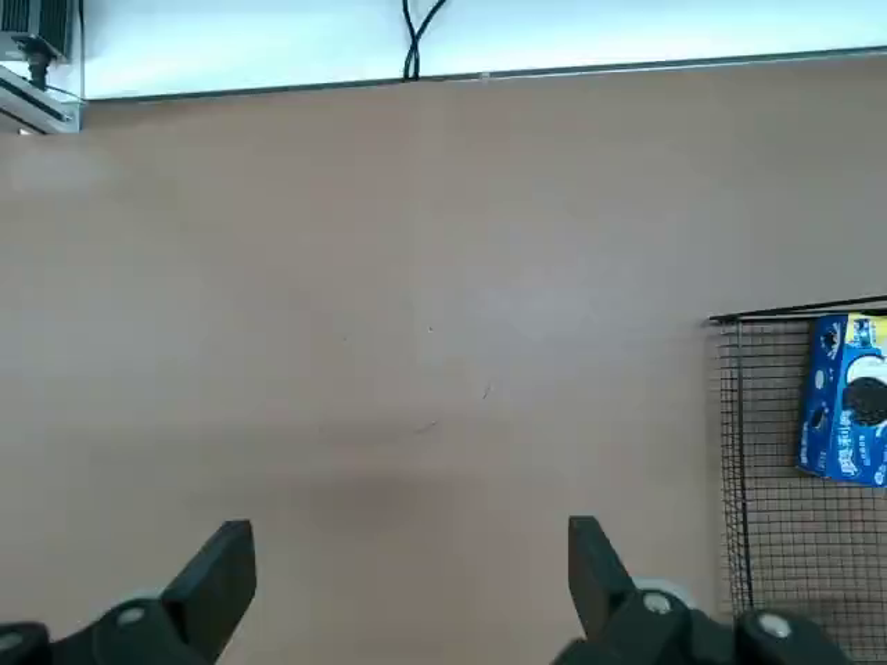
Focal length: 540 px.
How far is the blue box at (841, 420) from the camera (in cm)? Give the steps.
True size ≈ 17.1 cm
Edge pixels: (841, 315), (841, 480)
Size in the image = 480 - 315 = 165 px
Depth = focal length * true size / size in the image = 540 * 17.1 / 165 = 56.0 cm
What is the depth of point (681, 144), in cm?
62.9
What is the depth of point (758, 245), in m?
0.62
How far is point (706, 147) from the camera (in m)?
0.63
